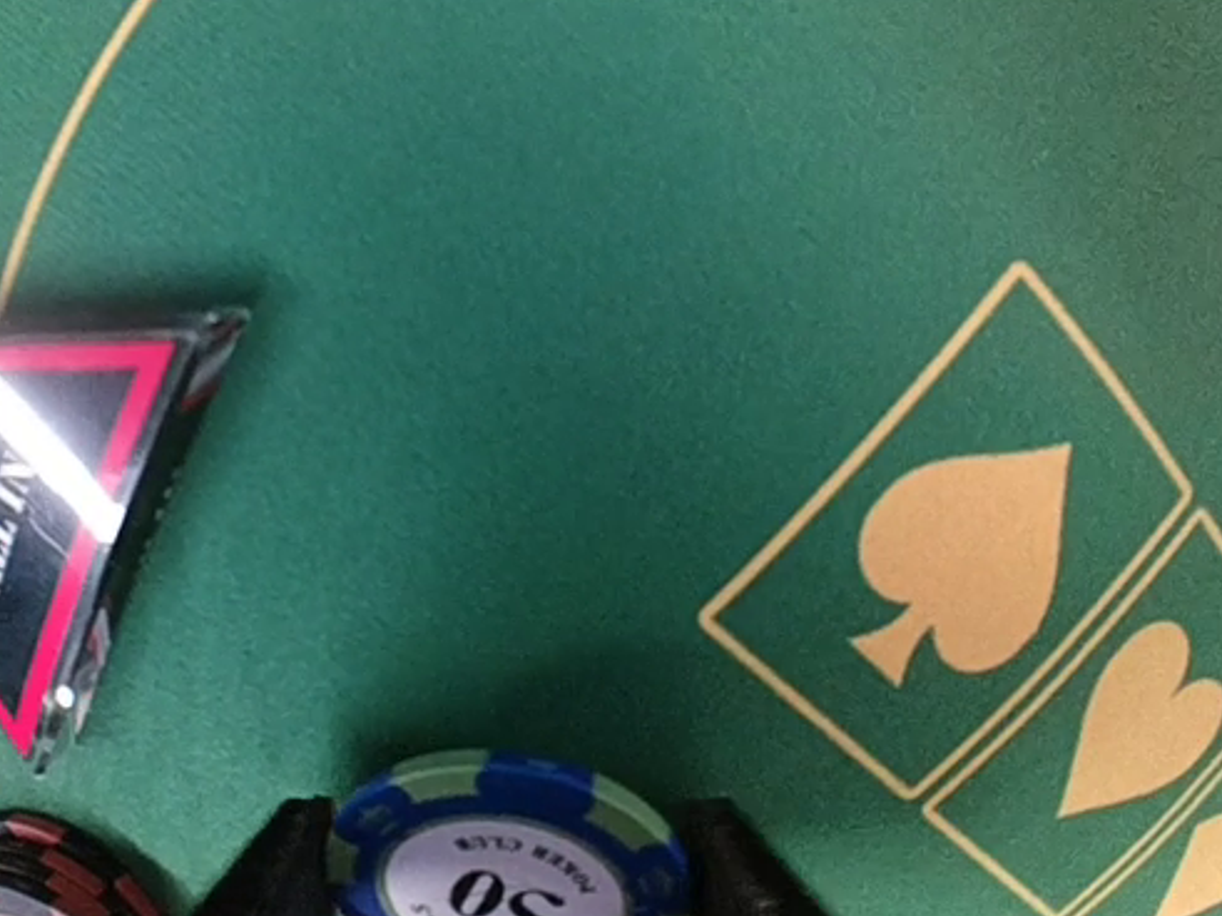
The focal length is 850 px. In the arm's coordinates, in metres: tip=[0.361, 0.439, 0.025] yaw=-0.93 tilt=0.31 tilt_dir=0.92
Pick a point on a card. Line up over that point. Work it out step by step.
Card: at (969, 543)
Where the gripper would land: (506, 846)
Error right in the picture ≈ 0.055 m
Error up in the picture ≈ 0.037 m
Picture right, in the arm's axes = (cos(yaw), sin(yaw)) = (cos(-0.93), sin(-0.93)) = (0.598, -0.802)
Picture up, in the arm's axes = (-sin(yaw), cos(yaw)) = (0.802, 0.598)
Move = error right × picture right + error up × picture up = 0.055 × (0.598, -0.802) + 0.037 × (0.802, 0.598) = (0.063, -0.022) m
Target = tip + move = (0.361, 0.439) + (0.063, -0.022) = (0.424, 0.417) m
Length of the move = √(0.063² + (-0.022)²) = 0.067 m
Lined up to begin with (within 0.02 m)? 0.067 ≥ 0.02, so no
